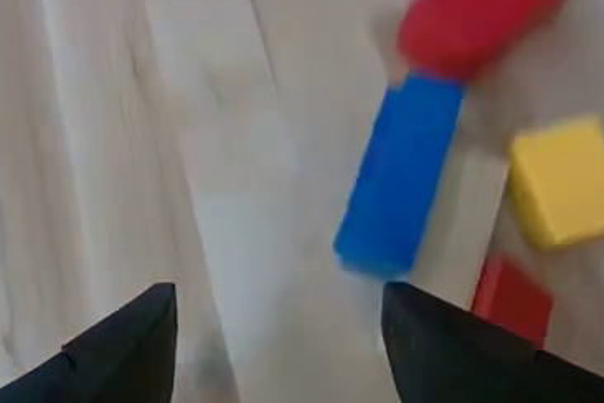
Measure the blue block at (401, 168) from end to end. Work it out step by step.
True size ≈ 6.7 cm
Edges: (367, 272), (432, 78)
Apparent size = √((432 - 367)² + (272 - 78)²) = 205 px
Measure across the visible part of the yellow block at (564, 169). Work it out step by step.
True size ≈ 3.8 cm
Edges: (552, 127), (586, 238)
Apparent size = √((586 - 552)² + (238 - 127)²) = 116 px
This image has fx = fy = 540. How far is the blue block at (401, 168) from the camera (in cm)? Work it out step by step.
Depth = focal length · true size / apparent size = 540 · 6.7 / 205 = 17.6 cm
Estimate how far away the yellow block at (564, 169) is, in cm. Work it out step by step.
Depth = focal length · true size / apparent size = 540 · 3.8 / 116 = 17.7 cm
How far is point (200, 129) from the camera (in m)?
0.212
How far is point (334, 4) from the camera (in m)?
0.220
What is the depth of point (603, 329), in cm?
18.1
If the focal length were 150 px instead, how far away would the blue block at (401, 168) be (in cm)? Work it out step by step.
Depth = focal length · true size / apparent size = 150 · 6.7 / 205 = 4.9 cm
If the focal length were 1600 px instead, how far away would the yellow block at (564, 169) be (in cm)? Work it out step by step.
Depth = focal length · true size / apparent size = 1600 · 3.8 / 116 = 52.4 cm
